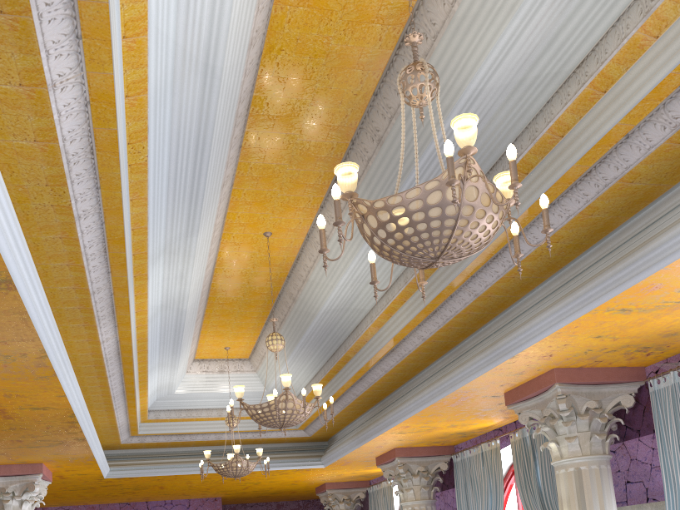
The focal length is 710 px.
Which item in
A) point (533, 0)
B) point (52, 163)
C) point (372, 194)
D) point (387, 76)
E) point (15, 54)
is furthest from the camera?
point (372, 194)

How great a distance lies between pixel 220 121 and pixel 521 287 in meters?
3.01

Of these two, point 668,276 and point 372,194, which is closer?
point 668,276

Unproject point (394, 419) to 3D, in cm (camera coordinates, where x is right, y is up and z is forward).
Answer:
(73, -214, 936)

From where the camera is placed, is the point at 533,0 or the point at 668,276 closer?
the point at 533,0

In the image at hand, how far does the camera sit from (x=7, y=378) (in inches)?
229

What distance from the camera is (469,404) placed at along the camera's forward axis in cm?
854

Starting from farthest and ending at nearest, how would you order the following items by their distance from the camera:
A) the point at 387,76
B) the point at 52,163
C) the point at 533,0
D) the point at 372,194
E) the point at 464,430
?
the point at 464,430, the point at 372,194, the point at 387,76, the point at 533,0, the point at 52,163

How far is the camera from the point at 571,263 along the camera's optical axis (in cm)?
619

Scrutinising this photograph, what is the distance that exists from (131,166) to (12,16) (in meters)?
1.64

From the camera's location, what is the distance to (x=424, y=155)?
5.76 meters

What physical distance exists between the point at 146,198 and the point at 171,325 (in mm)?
3656

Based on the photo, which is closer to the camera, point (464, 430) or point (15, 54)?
point (15, 54)

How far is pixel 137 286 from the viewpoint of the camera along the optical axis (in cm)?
654

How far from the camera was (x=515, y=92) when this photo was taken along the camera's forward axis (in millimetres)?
5095

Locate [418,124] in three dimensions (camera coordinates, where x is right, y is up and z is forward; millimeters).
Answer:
(557, 890, 5626)

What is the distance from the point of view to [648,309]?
5.67m

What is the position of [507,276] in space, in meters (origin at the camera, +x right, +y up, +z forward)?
(1.43, -0.19, 6.33)

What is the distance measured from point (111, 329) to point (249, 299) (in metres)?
2.80

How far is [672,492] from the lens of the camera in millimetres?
6707

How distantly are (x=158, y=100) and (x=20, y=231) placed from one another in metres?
1.25

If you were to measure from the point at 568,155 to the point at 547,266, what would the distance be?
1.46m

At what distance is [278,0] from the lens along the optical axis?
4.97m
